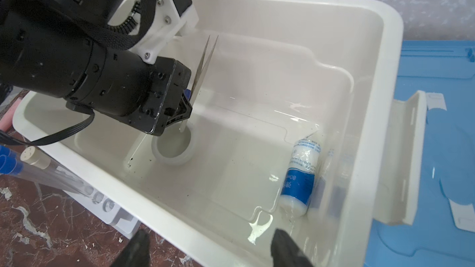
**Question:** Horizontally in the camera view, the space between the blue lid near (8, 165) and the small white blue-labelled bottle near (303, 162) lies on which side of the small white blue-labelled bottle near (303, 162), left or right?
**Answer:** left

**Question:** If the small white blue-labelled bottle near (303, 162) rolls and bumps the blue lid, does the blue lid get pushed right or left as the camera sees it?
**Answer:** left

